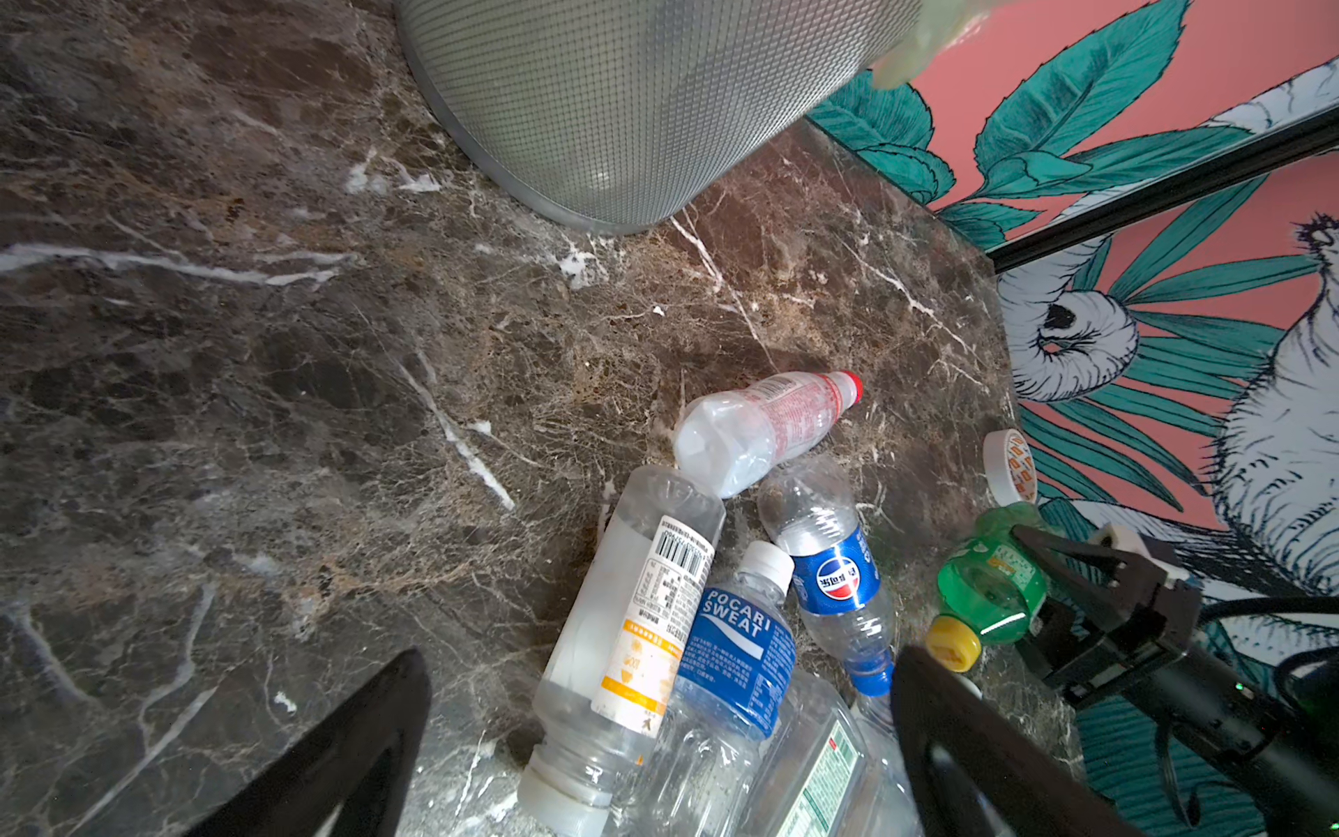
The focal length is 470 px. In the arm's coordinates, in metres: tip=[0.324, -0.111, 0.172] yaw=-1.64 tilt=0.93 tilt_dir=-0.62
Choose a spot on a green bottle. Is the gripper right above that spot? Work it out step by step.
Green bottle: at (992, 582)
Spot straight below the gripper: (452, 607)
Error right in the image ≈ 0.346 m
Error up in the image ≈ 0.000 m
Image right, in the arm's axes = (cos(yaw), sin(yaw)) = (cos(-1.64), sin(-1.64)) = (-0.069, -0.998)
Image up, in the arm's axes = (-sin(yaw), cos(yaw)) = (0.998, -0.069)
Move = error right · image right + error up · image up = 0.346 · (-0.069, -0.998) + 0.000 · (0.998, -0.069) = (-0.024, -0.345) m
Goal = tip + move = (0.324, -0.111) + (-0.024, -0.345) = (0.300, -0.456) m
Length of the move = √((-0.024)² + (-0.345)²) = 0.346 m
Lined up (within 0.02 m)? 0.346 ≥ 0.02, so no
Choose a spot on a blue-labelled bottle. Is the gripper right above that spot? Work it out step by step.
Blue-labelled bottle: at (806, 498)
Spot straight below the gripper: (452, 607)
Error right in the image ≈ 0.196 m
Error up in the image ≈ 0.052 m
Image right, in the arm's axes = (cos(yaw), sin(yaw)) = (cos(-1.64), sin(-1.64)) = (-0.069, -0.998)
Image up, in the arm's axes = (-sin(yaw), cos(yaw)) = (0.998, -0.069)
Move = error right · image right + error up · image up = 0.196 · (-0.069, -0.998) + 0.052 · (0.998, -0.069) = (0.038, -0.199) m
Goal = tip + move = (0.324, -0.111) + (0.038, -0.199) = (0.362, -0.310) m
Length of the move = √(0.038² + (-0.199)²) = 0.203 m
Lined up (within 0.02 m)? 0.203 ≥ 0.02, so no
